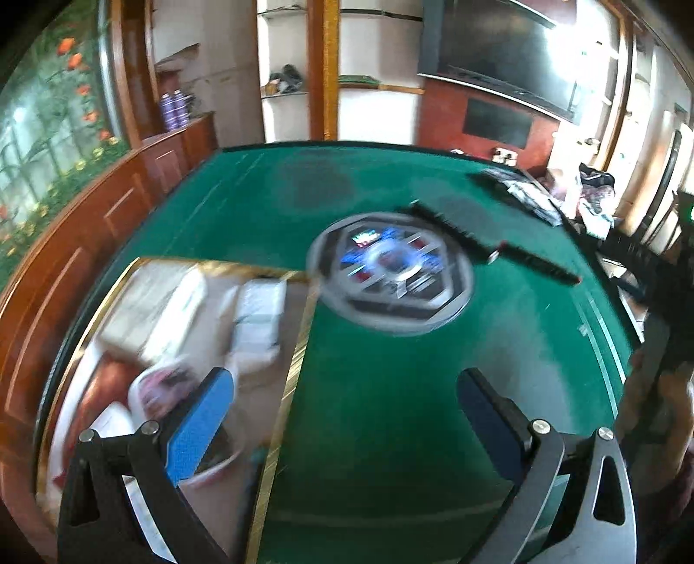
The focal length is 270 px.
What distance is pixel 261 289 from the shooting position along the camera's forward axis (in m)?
0.22

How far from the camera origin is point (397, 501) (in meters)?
0.14

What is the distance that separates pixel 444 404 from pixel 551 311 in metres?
0.20

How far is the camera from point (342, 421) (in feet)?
0.61

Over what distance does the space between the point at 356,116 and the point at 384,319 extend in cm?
148.6

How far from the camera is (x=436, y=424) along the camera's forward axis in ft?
0.60

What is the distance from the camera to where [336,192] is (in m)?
0.41

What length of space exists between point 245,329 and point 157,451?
147 millimetres

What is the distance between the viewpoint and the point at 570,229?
1.274 feet

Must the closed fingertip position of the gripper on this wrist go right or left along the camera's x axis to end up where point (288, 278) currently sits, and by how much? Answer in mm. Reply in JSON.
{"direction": "left", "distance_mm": 51}

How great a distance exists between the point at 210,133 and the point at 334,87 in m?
0.79

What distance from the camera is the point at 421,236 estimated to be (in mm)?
334

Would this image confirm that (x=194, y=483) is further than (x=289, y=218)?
No

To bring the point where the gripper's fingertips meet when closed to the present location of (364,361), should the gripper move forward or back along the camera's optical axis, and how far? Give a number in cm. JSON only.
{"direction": "forward", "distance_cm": 9.1}

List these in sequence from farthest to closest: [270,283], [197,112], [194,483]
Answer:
[197,112], [270,283], [194,483]

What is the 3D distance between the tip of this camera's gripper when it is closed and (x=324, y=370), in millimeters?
91

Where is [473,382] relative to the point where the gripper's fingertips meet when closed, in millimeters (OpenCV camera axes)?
(49, 0, -40)

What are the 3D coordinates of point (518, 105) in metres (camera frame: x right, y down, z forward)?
(1.087, -1.173, 1.109)

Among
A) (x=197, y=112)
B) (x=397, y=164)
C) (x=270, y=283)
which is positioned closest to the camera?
(x=270, y=283)

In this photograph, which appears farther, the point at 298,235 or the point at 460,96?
the point at 460,96

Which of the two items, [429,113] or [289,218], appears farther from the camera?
[429,113]

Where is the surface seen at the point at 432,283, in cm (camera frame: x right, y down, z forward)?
(9.4, -0.8, 28.0)

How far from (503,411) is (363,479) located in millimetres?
134

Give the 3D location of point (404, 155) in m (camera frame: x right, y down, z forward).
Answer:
(0.133, -0.306, 0.536)

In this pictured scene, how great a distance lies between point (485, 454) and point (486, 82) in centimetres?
166.5

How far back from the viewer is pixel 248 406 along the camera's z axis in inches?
7.00

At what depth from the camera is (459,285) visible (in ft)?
0.92
